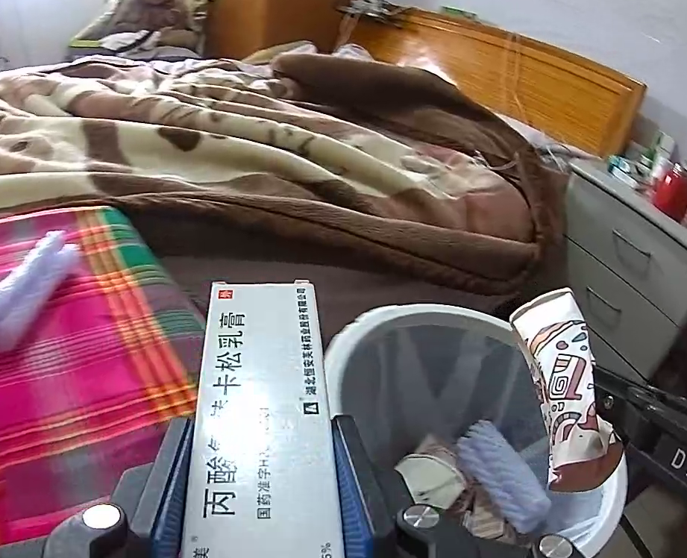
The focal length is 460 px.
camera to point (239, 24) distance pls The camera is 78.1 inches from point (239, 24).
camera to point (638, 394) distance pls The camera is 5.9 inches from point (638, 394).
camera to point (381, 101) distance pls The camera is 44.9 inches from point (381, 101).
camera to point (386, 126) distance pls The camera is 44.1 inches from point (386, 126).
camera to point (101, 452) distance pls The camera is 7.9 inches from point (101, 452).
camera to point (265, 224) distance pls The camera is 21.1 inches from point (265, 224).
